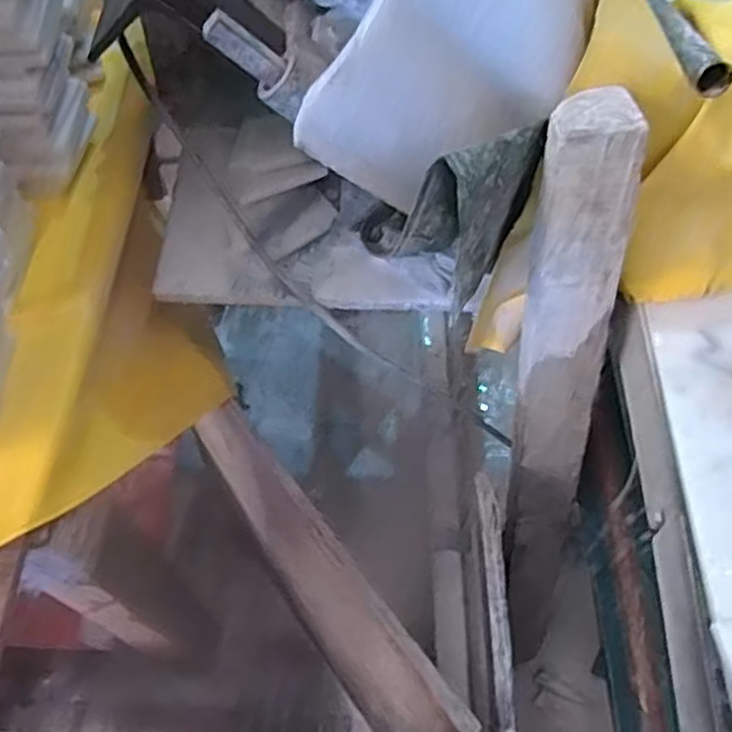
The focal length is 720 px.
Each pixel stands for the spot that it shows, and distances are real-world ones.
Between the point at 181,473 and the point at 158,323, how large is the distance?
2.120 feet

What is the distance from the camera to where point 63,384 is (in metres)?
0.593

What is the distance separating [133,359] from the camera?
2.459 feet

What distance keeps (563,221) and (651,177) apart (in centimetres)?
9.5

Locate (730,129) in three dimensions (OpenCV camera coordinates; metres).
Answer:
(0.285, -0.187, 0.583)

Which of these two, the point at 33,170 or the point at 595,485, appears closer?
the point at 33,170

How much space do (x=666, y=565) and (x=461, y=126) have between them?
15.00 inches

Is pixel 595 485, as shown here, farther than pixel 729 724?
Yes

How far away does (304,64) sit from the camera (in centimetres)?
53.0

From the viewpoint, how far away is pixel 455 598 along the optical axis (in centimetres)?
109.7

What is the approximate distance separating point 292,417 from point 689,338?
935 mm

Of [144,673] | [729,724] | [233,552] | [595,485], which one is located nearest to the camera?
[729,724]

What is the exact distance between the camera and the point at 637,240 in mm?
643

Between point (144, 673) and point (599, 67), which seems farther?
point (144, 673)

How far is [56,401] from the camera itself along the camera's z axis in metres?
0.585

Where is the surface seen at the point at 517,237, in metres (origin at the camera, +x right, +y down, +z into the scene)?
(0.135, -0.116, 0.657)

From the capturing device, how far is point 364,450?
145.7 cm

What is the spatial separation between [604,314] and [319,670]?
85.5 centimetres

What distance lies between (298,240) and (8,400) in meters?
0.330

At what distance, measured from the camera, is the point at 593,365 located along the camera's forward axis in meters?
0.699

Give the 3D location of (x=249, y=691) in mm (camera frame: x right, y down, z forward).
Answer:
(-194, 536, 1201)

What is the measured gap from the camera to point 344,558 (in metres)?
0.710

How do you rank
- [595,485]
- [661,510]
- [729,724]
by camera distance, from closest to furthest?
1. [729,724]
2. [661,510]
3. [595,485]
